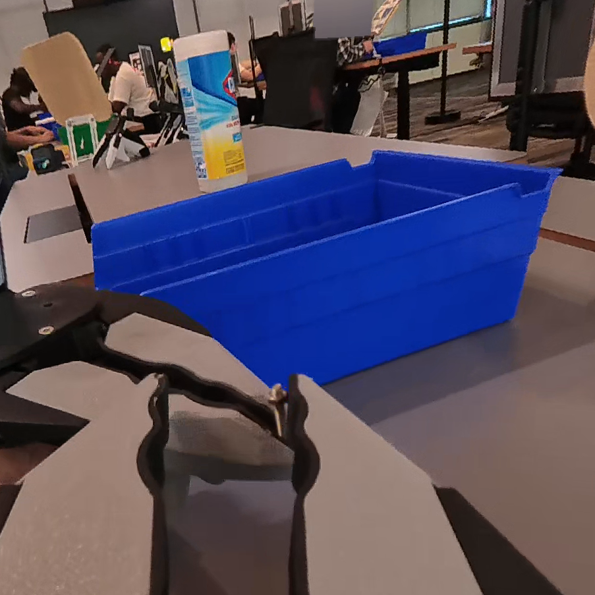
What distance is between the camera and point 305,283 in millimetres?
330

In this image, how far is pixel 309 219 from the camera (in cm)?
53.3

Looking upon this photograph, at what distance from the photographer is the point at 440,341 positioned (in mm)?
404

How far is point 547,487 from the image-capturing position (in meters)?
0.259

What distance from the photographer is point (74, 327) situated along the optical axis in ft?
0.654

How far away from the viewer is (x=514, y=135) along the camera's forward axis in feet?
3.680

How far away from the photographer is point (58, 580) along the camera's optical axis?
0.064 metres

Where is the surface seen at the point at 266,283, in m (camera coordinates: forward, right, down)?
(0.321, -0.020, -0.004)

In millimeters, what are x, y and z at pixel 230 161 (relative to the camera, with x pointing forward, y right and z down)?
(936, -119, -206)

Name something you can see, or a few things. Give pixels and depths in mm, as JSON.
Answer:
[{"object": "wipes canister", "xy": [211, 112], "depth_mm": 905}, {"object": "blue bin", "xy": [316, 276], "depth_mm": 331}]

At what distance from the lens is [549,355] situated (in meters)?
0.375
